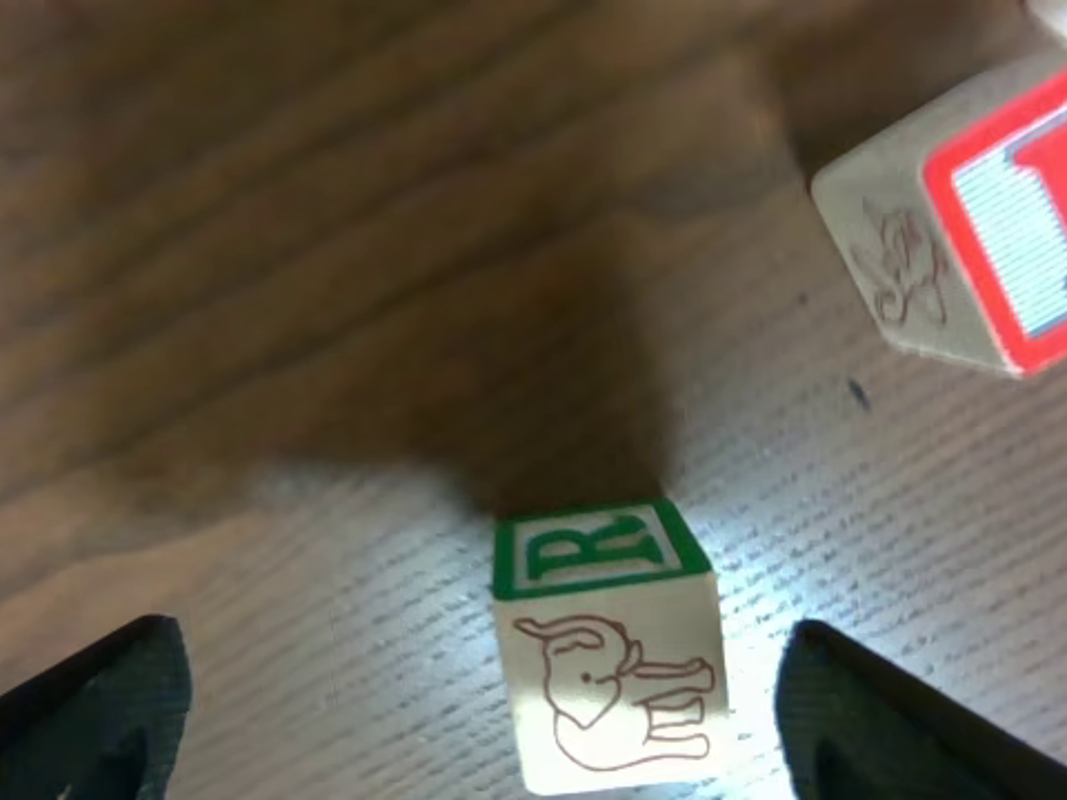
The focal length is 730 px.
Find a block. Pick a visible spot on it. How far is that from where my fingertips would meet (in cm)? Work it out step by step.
Where the fingertips would meet: at (468, 656), depth ≈ 9.5 cm
Block: at (601, 587), depth ≈ 9.4 cm
Ahead = object depth - fingertip depth = 9.4 - 9.5 = -0.1 cm
Right of the fingertips ≈ 1.7 cm
Down from the fingertips ≈ -0.9 cm
Total distance = sqrt(ahead^2 + right^2 + down^2) = sqrt((-0.1)^2 + 1.7^2 + (-0.9)^2) = 1.9 cm
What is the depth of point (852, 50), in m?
0.106
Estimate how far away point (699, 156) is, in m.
0.110
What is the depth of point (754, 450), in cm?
11.9
